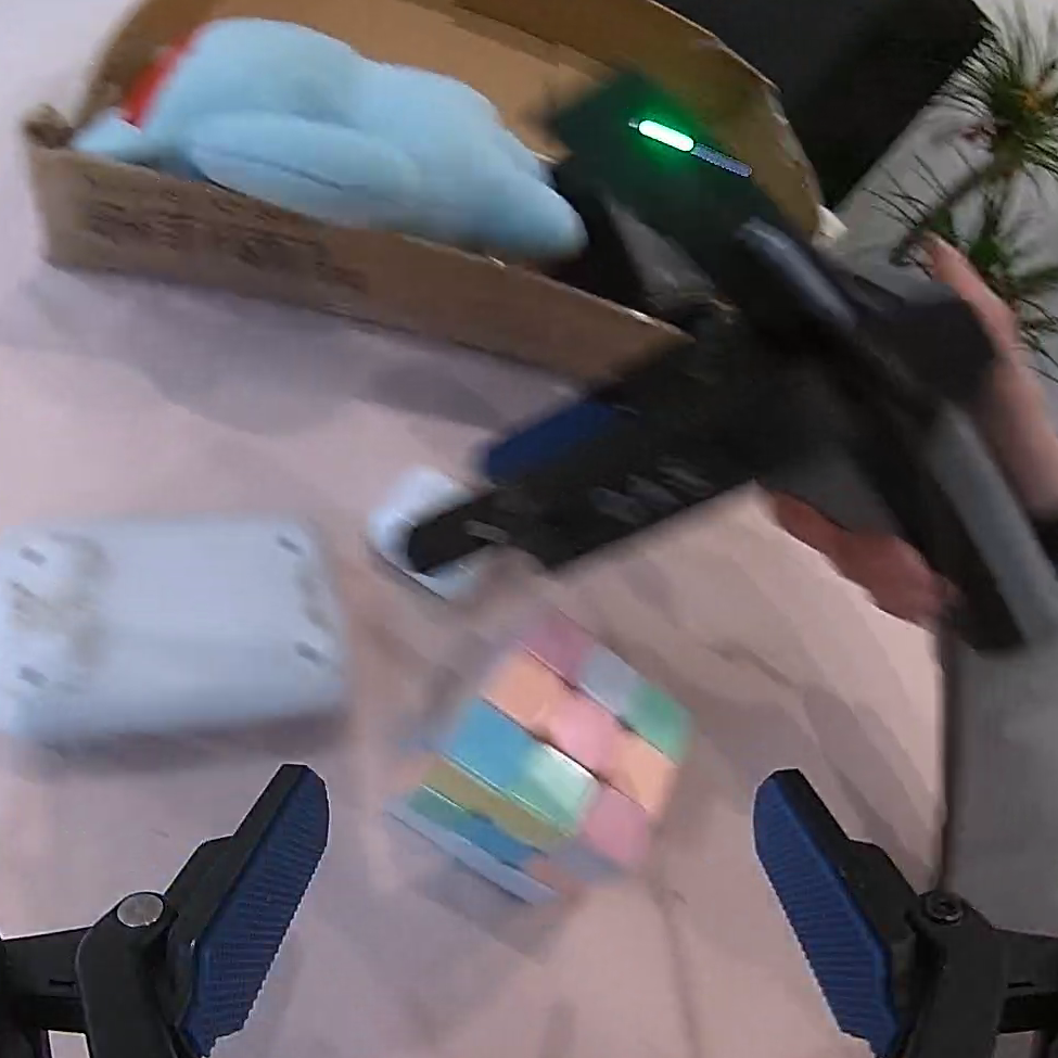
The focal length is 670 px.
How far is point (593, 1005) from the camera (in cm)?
17.7
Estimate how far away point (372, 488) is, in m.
0.24
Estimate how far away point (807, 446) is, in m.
0.14
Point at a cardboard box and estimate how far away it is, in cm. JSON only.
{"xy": [496, 39], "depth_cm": 36.4}
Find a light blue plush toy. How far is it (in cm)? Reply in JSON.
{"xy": [279, 112], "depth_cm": 17.4}
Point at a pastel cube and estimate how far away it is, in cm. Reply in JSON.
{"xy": [526, 690], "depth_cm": 16.2}
